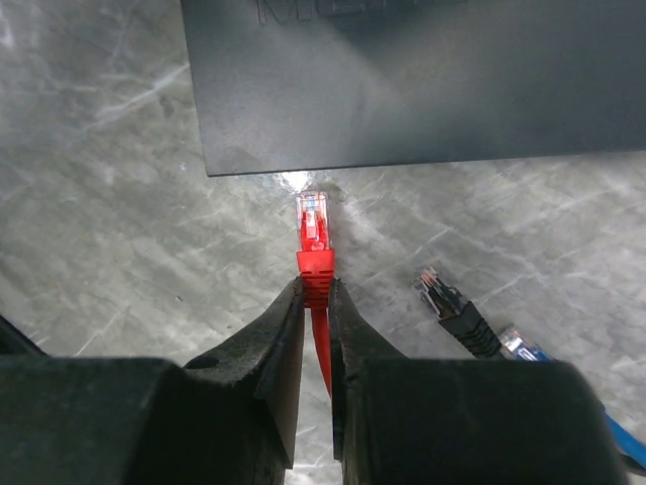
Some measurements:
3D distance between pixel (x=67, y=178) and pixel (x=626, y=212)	9 in
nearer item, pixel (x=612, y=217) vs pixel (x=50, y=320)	pixel (x=612, y=217)
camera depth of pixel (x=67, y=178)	7 in
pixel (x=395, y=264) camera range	6 in
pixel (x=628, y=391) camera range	6 in
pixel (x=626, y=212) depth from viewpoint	6 in
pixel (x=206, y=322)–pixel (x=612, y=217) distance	7 in
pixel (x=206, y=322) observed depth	7 in
